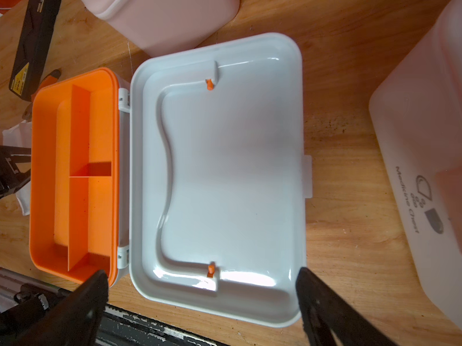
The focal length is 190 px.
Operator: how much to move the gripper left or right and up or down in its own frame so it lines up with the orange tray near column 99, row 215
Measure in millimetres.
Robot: 128 millimetres left, 65 millimetres down.
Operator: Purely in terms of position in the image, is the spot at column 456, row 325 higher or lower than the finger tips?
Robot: Lower.
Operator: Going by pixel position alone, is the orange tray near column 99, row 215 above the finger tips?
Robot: Yes.
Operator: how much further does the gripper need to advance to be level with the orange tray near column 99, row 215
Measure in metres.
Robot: 0.12 metres.
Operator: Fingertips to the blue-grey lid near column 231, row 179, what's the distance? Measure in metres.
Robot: 0.10 metres.
